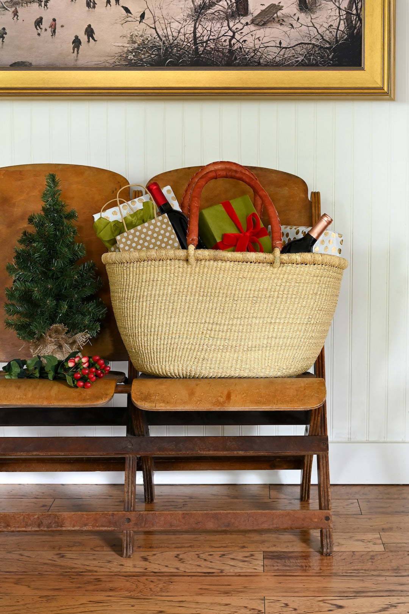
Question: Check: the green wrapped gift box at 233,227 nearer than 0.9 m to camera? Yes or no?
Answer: No

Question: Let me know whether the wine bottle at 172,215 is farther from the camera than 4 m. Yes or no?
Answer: No

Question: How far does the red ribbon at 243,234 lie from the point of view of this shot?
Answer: Depth: 168 cm.

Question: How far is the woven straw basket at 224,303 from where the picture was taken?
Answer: Estimated at 162 cm.

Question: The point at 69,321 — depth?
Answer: Estimated at 180 cm.

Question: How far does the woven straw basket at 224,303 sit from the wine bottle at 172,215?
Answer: Best guess: 26 cm.

